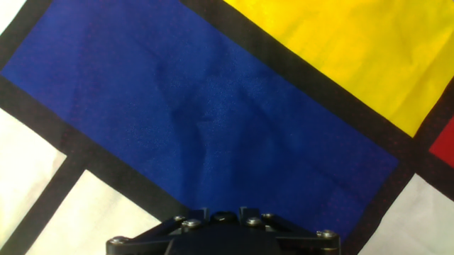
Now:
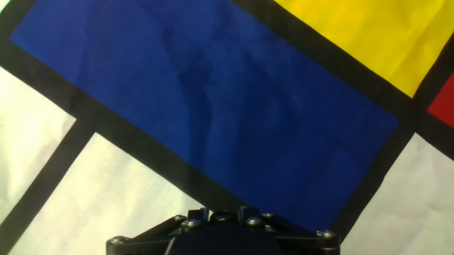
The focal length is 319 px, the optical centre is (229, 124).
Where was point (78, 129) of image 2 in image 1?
[68, 167]
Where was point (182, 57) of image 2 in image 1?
[176, 93]
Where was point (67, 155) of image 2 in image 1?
[57, 193]
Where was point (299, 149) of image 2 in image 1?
[295, 189]
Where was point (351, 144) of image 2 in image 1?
[348, 184]
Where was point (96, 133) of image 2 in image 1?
[86, 170]
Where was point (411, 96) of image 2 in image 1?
[412, 136]
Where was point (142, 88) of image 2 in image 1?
[134, 125]
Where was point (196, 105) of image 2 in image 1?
[189, 142]
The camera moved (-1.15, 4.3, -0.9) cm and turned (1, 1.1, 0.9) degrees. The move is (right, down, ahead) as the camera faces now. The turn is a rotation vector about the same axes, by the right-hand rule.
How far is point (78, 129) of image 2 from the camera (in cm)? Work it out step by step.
In image 1: (68, 167)
Lens distortion: small
Without the rotation = (68, 167) rotated by (-1, -1.1, -0.9) degrees = (61, 176)
Disparity in y = 176 - 129 = 47 px
Pixels from centre = 176 - 124 = 52 px
Depth = (focal length × move down - pixels from centre × move ahead) / disparity = (319 × 4.3 - 52 × (-0.9)) / 47 = (1371.7 - (-46.8)) / 47 = 1418.5 / 47 = 30.2 cm
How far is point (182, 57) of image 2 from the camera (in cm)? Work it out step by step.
In image 1: (176, 93)
Lens distortion: small
Without the rotation = (176, 93) rotated by (-1, -1.1, -0.9) degrees = (169, 99)
Disparity in y = 99 - 57 = 42 px
Pixels from centre = 99 - 124 = -25 px
Depth = (focal length × move down - pixels from centre × move ahead) / disparity = (319 × 4.3 - (-25) × (-0.9)) / 42 = (1371.7 - 22.5) / 42 = 1349.2 / 42 = 32.1 cm
